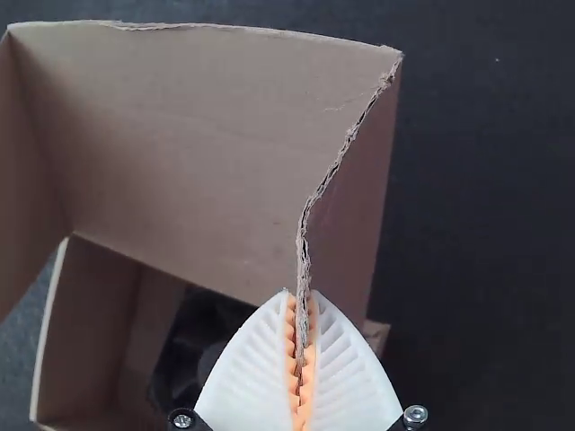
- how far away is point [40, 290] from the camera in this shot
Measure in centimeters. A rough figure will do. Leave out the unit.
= 36
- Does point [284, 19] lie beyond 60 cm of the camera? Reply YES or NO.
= NO
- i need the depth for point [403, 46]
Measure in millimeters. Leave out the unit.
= 310
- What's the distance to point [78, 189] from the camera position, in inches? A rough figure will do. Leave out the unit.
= 9
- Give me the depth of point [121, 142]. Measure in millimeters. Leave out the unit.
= 195
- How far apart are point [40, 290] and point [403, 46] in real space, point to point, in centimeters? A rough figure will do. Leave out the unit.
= 34
